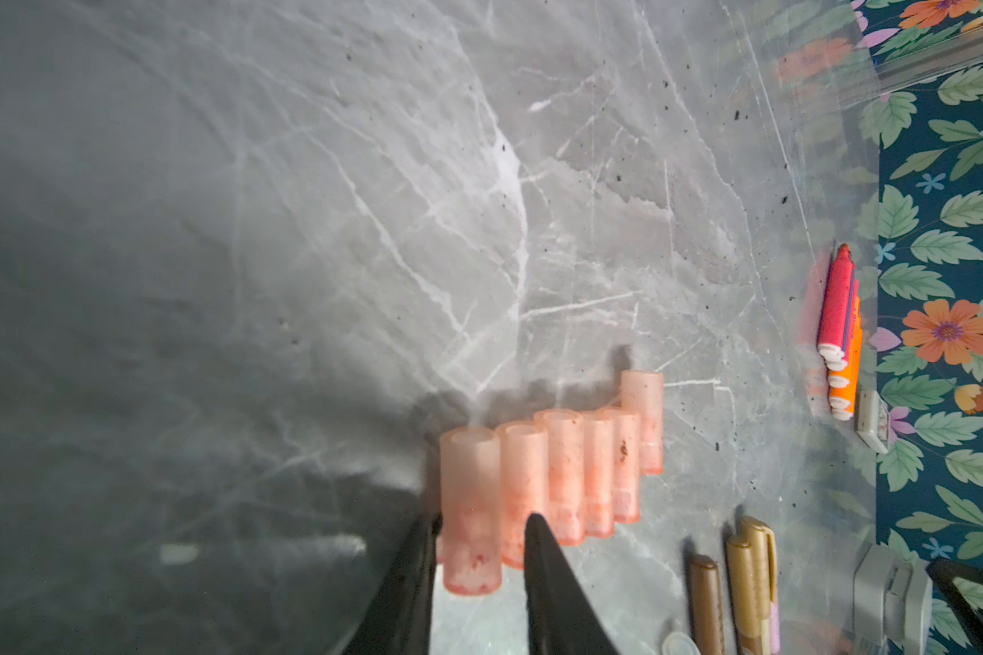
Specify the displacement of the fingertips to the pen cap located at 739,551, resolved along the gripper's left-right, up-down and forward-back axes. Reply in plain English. Estimate: 13.9 centimeters to the right, 10.9 centimeters down and 6.7 centimeters forward.
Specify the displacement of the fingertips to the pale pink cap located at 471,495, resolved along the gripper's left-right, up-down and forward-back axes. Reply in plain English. Estimate: 0.4 centimeters to the left, 1.1 centimeters up and 0.2 centimeters forward.
